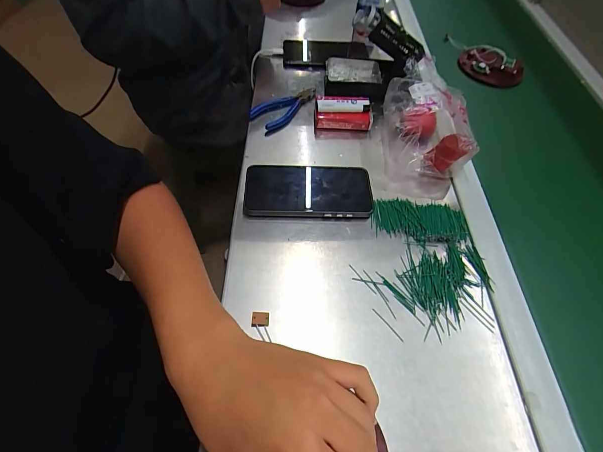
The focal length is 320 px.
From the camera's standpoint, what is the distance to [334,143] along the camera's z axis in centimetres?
50.2

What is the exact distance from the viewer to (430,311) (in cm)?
34.5

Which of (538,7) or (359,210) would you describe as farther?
(538,7)

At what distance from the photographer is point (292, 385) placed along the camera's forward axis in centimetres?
20.7

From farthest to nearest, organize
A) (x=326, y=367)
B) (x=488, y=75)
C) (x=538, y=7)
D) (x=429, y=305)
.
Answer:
(x=538, y=7), (x=488, y=75), (x=429, y=305), (x=326, y=367)

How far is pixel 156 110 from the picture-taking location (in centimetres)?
72.7

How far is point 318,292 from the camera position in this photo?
1.128 feet

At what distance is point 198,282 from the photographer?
274 mm

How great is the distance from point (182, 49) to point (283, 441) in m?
0.579

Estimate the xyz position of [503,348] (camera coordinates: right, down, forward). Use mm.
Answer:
(209, 126, 328)

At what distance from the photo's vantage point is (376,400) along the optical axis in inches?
9.73

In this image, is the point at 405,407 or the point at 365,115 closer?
the point at 405,407

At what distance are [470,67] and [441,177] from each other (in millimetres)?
307

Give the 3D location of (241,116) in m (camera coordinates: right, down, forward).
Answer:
(-0.142, -0.259, 0.752)

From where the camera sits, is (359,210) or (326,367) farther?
(359,210)

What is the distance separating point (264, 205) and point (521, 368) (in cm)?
32.3

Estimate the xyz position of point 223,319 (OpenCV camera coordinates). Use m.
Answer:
(-0.061, 0.073, 0.249)

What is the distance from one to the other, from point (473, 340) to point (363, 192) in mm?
206

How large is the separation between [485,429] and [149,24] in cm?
66.9

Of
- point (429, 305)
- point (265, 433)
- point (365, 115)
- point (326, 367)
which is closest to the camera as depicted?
point (265, 433)

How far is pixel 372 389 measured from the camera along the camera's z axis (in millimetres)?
246

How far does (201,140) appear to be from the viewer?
784 mm

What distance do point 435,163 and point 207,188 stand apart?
702mm
